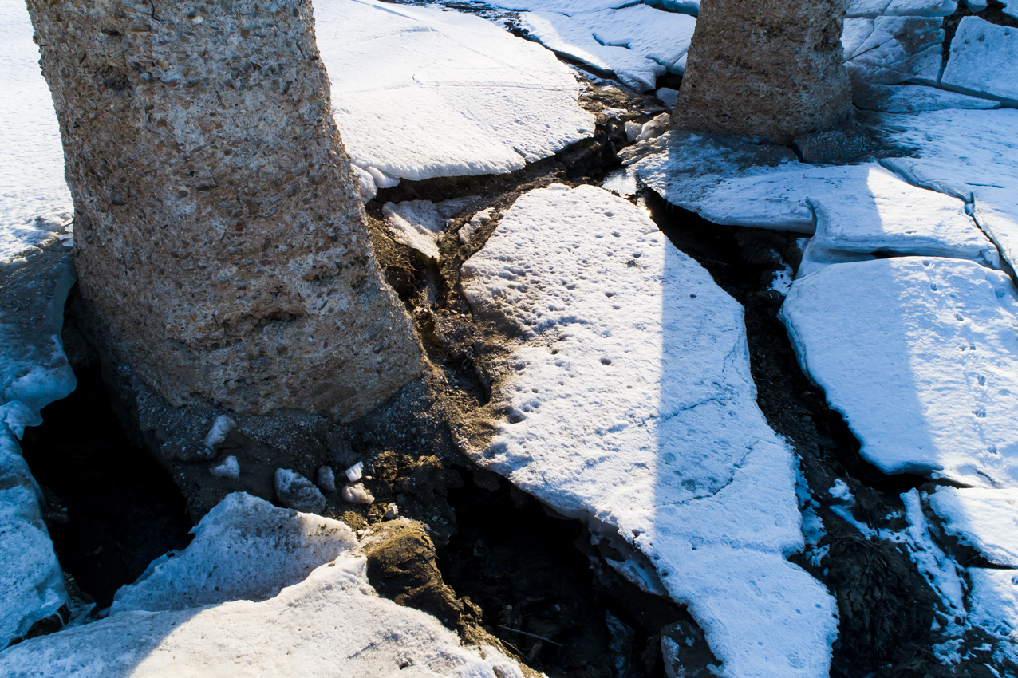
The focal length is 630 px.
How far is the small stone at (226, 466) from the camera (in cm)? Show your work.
Edges: (209, 470), (240, 470)
Actual span: about 8.8 cm
Span in the image = 240 - 209 = 31 px
Distance from the camera = focal length * actual span / span in the image = 630 * 8.8 / 31 = 178.8 cm
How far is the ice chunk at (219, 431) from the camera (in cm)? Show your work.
Edges: (230, 416), (205, 446)
Actual span: about 10.9 cm
Span in the image = sqrt((230 - 205)^2 + (446 - 416)^2) = 39 px
Distance from the camera = focal length * actual span / span in the image = 630 * 10.9 / 39 = 176.1 cm
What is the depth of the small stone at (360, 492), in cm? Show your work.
Edges: (341, 494), (374, 497)
Actual span: about 9.7 cm
Span in the image = sqrt((374 - 341)^2 + (497 - 494)^2) = 33 px
Distance from the camera = focal length * actual span / span in the image = 630 * 9.7 / 33 = 185.2 cm
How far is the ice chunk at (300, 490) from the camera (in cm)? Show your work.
Edges: (274, 480), (325, 506)
Actual span: about 16.4 cm
Span in the image = sqrt((325 - 274)^2 + (506 - 480)^2) = 57 px
Distance from the camera = focal length * actual span / span in the image = 630 * 16.4 / 57 = 181.3 cm
